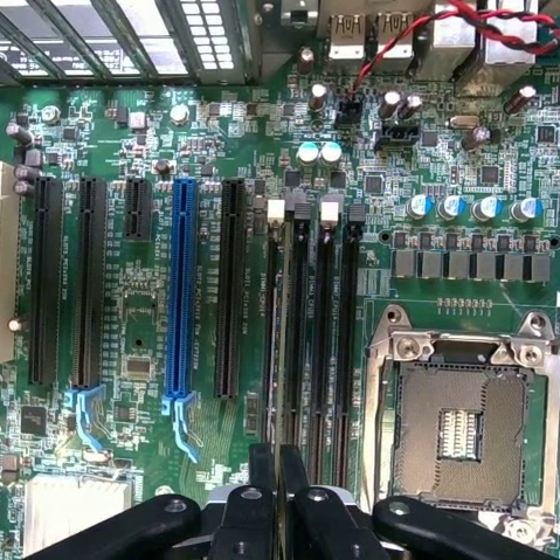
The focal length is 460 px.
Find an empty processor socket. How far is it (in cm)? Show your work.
Position in the image: (460, 427)
Edges: (456, 505), (463, 365)
Span in the image = √((463 − 456)² + (505 − 365)²) = 140 px
Real span ≈ 5.7 cm
Distance = focal length × real span ÷ span in the image = 460 × 5.7 ÷ 140 = 18.7 cm
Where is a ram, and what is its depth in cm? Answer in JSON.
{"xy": [276, 348], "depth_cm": 19.3}
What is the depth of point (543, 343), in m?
0.18
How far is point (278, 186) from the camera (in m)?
0.20
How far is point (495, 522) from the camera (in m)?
0.18
